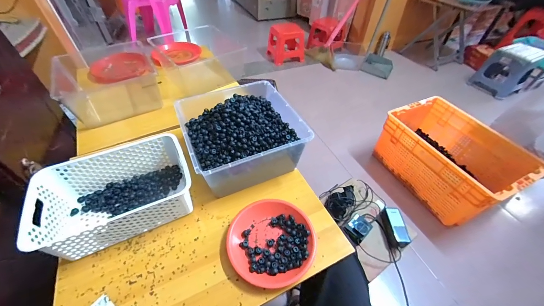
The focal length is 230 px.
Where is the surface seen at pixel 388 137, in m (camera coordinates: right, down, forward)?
(0.627, -0.084, 1.248)

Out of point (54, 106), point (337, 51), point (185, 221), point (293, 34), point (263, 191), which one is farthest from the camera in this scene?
point (337, 51)

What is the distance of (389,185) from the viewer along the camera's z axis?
1371 mm

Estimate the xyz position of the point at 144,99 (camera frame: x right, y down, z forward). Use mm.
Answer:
(-523, -221, 952)

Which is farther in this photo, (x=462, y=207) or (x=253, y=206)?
(x=462, y=207)

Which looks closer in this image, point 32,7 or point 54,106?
point 54,106

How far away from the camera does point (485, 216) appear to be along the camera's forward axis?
3.782ft

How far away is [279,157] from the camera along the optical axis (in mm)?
600

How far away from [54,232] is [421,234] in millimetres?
1272

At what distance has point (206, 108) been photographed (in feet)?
2.34

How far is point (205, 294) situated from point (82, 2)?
2.68 m

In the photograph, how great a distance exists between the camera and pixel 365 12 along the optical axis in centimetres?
230.3

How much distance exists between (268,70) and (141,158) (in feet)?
5.82

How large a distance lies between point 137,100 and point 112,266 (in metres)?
0.68

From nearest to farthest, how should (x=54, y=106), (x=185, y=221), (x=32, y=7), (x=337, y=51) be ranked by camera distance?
(x=185, y=221)
(x=54, y=106)
(x=32, y=7)
(x=337, y=51)

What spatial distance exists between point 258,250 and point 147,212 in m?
0.25

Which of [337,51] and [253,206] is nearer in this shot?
[253,206]

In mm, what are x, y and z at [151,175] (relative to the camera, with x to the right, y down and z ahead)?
(-328, 62, 630)

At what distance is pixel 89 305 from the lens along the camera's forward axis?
0.45 metres

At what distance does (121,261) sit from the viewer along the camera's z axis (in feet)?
1.65

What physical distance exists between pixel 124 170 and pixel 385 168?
4.211ft

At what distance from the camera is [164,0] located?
2297 millimetres

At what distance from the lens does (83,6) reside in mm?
2036
